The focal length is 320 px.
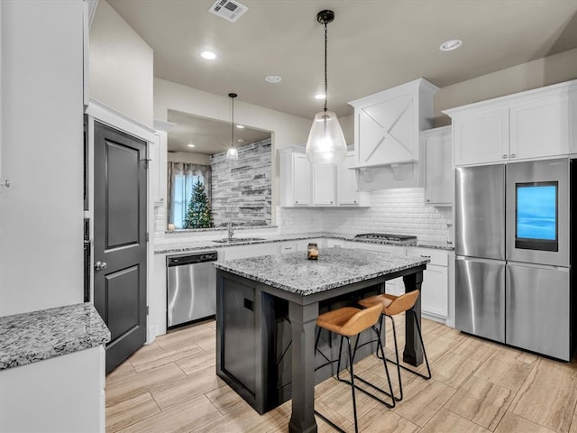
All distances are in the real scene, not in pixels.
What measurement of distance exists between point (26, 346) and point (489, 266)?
357cm

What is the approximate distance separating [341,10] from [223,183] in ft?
19.5

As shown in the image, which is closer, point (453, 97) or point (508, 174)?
point (508, 174)

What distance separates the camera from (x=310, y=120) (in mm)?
5801

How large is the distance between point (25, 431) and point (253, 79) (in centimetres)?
387

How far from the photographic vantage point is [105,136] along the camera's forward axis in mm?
2510

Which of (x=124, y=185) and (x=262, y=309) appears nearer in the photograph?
(x=262, y=309)

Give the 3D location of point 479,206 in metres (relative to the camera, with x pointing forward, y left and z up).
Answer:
(3.22, -1.94, 0.11)

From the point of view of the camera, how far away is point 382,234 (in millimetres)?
4789

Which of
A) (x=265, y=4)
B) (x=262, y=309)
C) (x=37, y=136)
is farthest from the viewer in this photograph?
(x=265, y=4)

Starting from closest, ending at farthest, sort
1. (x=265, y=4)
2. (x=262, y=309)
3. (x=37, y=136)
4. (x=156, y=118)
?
(x=37, y=136) < (x=262, y=309) < (x=265, y=4) < (x=156, y=118)

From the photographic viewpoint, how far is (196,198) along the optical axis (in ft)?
27.1

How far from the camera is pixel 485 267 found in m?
3.20

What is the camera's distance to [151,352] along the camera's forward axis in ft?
9.81

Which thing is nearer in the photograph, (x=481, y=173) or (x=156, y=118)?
(x=481, y=173)

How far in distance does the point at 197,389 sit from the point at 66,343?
1.60 meters

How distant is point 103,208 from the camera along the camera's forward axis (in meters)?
2.49

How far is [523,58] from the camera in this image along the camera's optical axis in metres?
3.44

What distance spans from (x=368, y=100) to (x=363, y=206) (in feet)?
5.19

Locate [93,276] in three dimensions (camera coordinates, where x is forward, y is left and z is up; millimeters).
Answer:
(2396, 1476, -453)

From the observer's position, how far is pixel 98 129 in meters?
2.43

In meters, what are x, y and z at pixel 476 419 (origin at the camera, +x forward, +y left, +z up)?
(2.03, -1.20, -1.30)

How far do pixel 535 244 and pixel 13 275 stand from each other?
3732 mm
